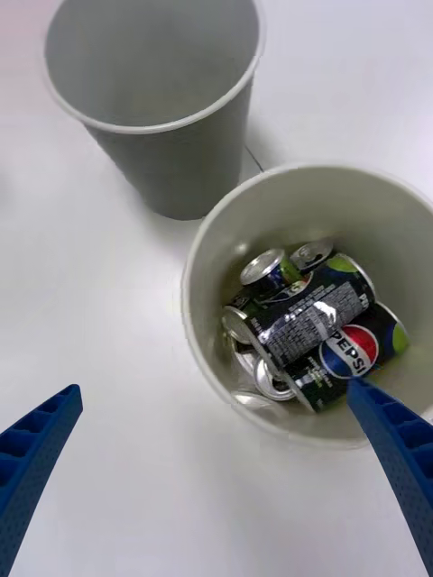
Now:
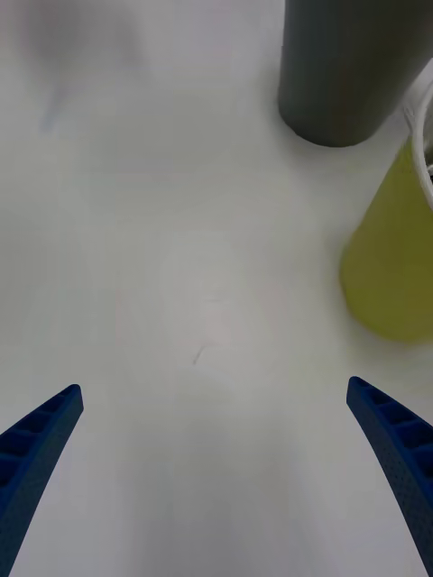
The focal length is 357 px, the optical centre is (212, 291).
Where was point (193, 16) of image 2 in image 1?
[40, 123]
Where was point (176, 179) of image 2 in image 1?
[64, 298]
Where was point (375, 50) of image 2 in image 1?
[177, 166]
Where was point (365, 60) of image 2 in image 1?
[175, 172]
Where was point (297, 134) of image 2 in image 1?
[162, 216]
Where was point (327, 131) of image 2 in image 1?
[183, 211]
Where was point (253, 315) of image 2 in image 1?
[162, 408]
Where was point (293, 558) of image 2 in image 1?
out of view
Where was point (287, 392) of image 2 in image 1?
[208, 470]
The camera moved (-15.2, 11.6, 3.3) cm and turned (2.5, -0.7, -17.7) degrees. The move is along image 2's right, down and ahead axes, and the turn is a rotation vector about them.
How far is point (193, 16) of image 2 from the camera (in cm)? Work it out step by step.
Match in image 1: (40, 123)
Lens distortion: too large to triangulate
Depth ≈ 55.5 cm
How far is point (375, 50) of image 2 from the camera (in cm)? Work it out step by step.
Match in image 1: (177, 166)
Lens distortion: small
Corrected for the turn = (177, 166) rotated by (-2.5, 0.7, 17.7) degrees = (218, 179)
Parallax in x = 218 - 375 = -157 px
Pixels from centre = 218 - 212 = 6 px
Depth = (focal length · move right - pixels from centre · move ahead) / parallax = (357 · (-15.2) - 6 · 3.3) / (-157) = (-5426.4 - 19.8) / (-157) = -5446.2 / (-157) = 34.7 cm
